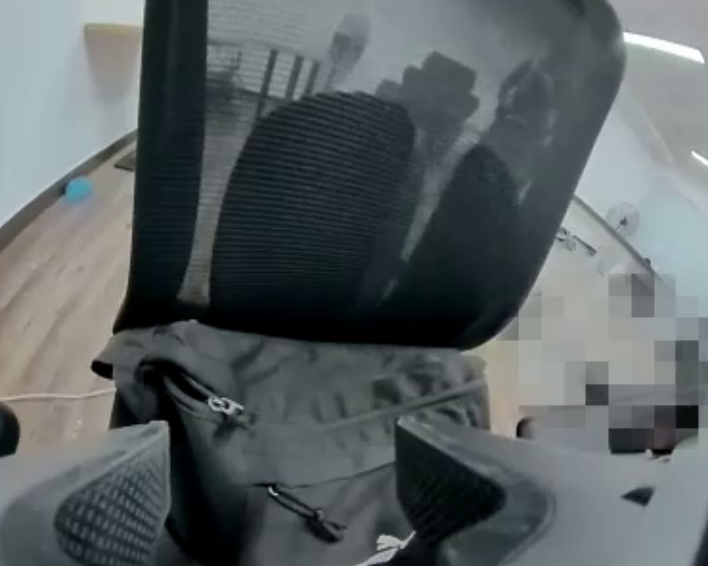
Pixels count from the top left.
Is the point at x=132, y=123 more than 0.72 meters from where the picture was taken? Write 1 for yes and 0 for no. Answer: 1
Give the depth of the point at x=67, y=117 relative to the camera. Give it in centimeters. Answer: Close to 69.2 centimeters.
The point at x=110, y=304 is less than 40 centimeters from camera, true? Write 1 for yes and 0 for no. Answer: 0
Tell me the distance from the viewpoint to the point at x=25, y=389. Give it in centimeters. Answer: 37.2 centimeters or so.
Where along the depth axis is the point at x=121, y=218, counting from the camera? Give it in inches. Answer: Estimated at 33.5 inches.
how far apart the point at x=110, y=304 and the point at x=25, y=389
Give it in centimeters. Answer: I get 32.0 centimeters.
